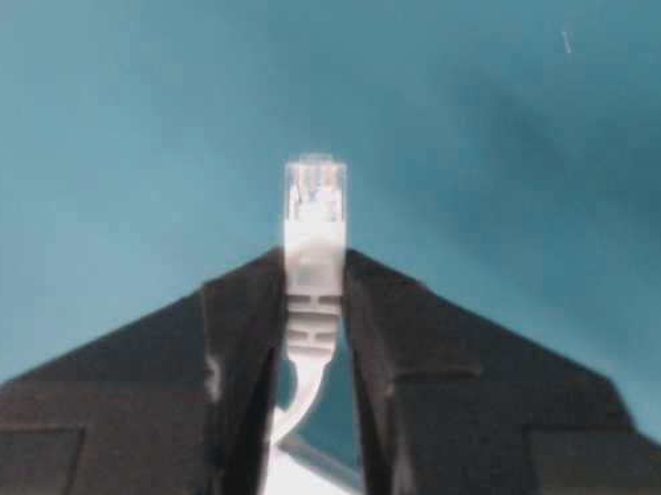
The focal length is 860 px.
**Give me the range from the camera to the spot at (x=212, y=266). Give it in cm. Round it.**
Approximately 22 cm.

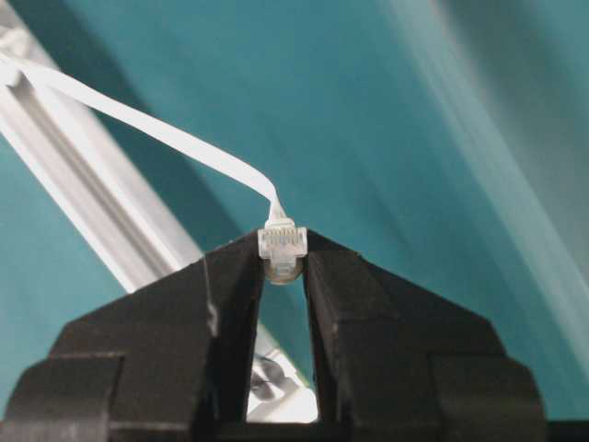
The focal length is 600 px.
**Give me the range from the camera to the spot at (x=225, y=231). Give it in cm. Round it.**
Approximately 25 cm.

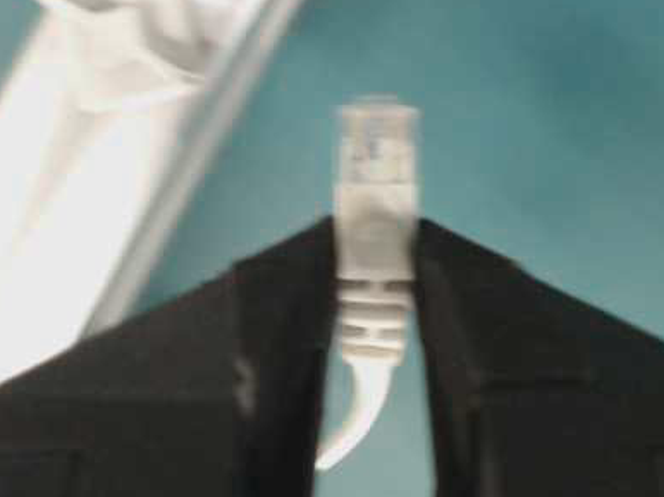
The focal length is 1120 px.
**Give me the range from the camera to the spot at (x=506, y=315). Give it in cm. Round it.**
Approximately 10 cm.

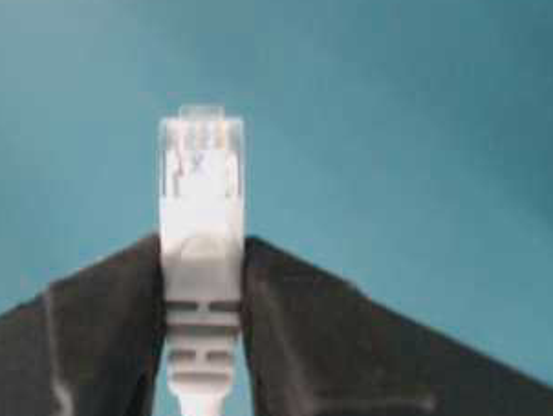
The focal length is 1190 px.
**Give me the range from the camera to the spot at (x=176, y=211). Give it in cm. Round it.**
Approximately 15 cm.

